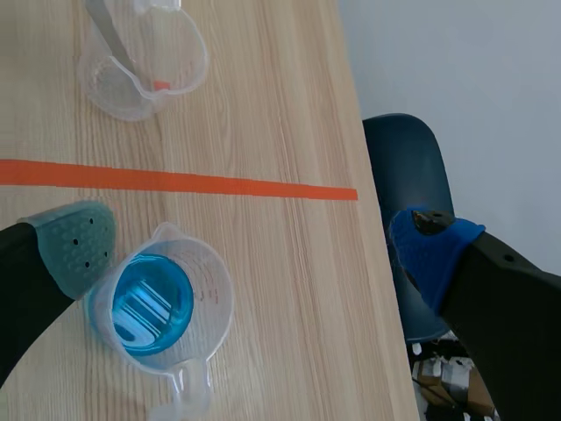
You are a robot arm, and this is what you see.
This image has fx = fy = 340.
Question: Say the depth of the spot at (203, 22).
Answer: Looks like 42.5 cm.

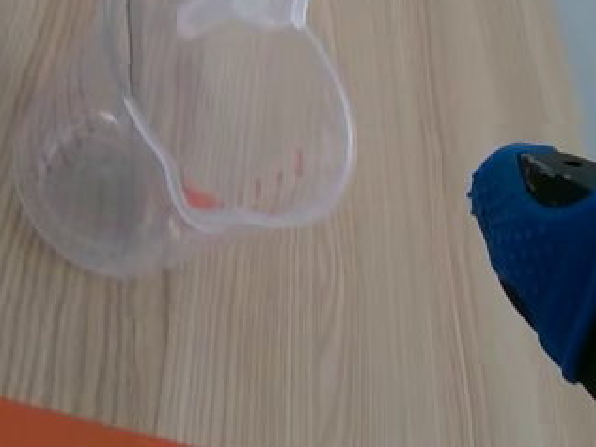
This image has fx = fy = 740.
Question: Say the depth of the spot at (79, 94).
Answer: Looks like 28.2 cm.

